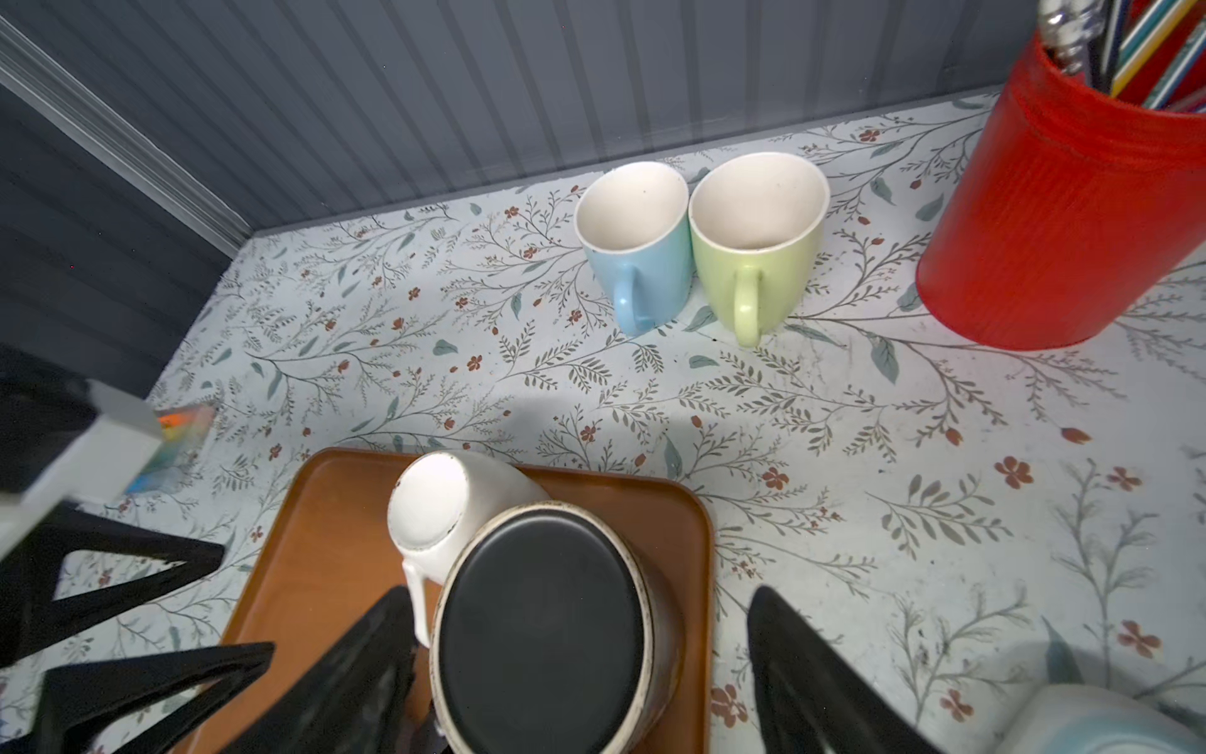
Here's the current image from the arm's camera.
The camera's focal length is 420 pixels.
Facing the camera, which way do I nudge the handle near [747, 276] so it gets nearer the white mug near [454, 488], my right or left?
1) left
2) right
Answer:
2)
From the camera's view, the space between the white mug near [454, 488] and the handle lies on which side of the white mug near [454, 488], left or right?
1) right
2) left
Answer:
1)
